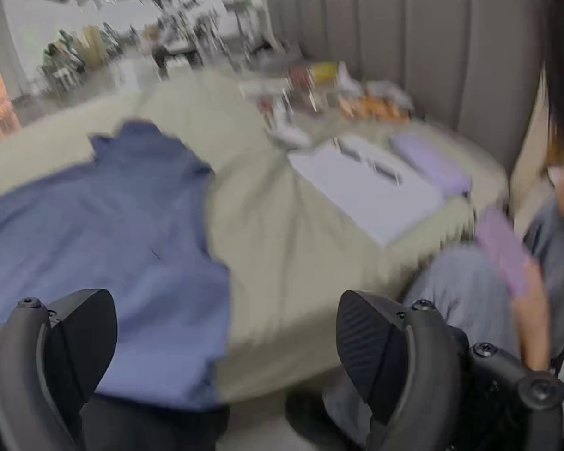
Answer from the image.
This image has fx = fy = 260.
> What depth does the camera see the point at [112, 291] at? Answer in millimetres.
245
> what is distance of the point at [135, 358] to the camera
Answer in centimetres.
20.5
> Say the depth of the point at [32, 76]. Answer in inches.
140.1
